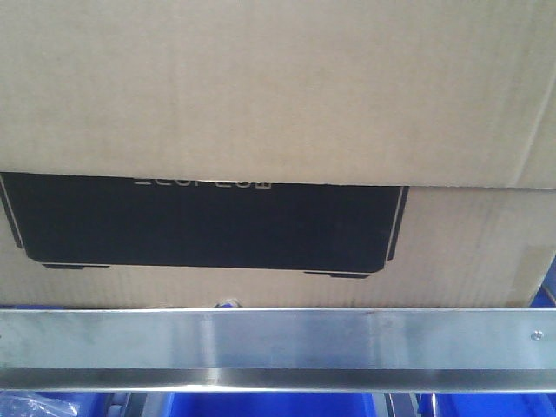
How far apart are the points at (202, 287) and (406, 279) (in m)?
0.144
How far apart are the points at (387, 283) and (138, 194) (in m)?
0.179
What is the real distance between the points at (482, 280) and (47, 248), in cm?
30.0
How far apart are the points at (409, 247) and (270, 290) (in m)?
0.101
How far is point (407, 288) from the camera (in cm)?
30.5
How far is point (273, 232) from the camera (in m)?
0.282
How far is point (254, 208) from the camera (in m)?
0.273
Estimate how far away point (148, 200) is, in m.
0.269
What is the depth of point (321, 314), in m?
0.314
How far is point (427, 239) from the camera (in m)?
0.284
